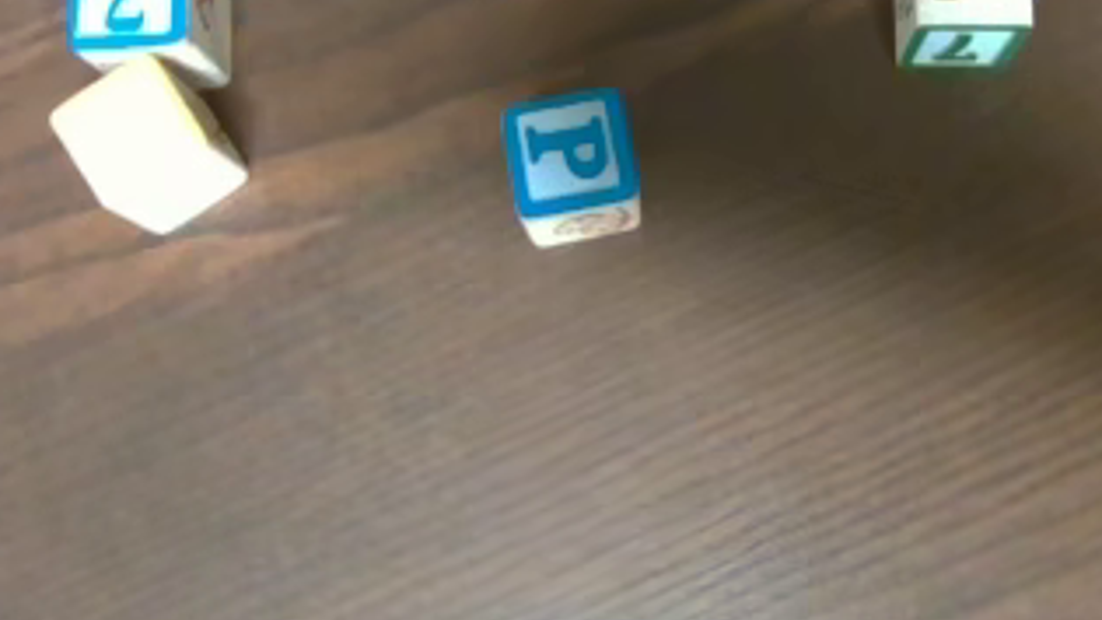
**If this image were shown on a transparent display and viewed from its front, is the white block at (141, 131) to the left or right of the cube at (575, 176)?**
left

**Asked which side of the white block at (141, 131) the cube at (575, 176) is on, which answer would be a lie, right or left?**
left

